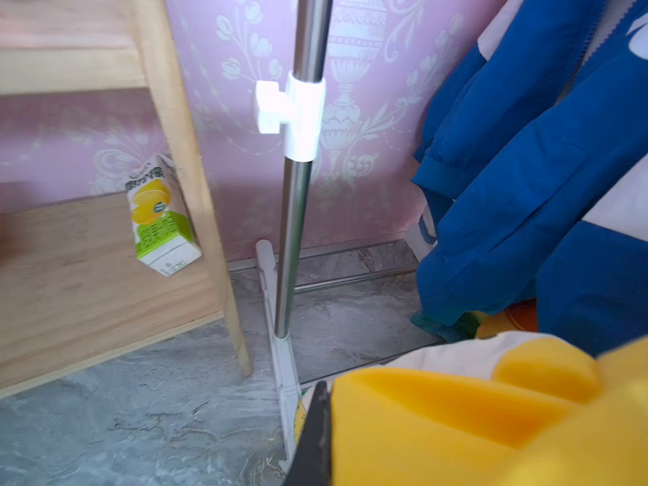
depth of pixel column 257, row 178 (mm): 460
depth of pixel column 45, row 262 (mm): 286
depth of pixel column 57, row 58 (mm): 104
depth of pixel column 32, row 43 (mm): 102
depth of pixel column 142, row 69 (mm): 116
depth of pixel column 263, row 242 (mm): 557
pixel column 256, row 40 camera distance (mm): 321
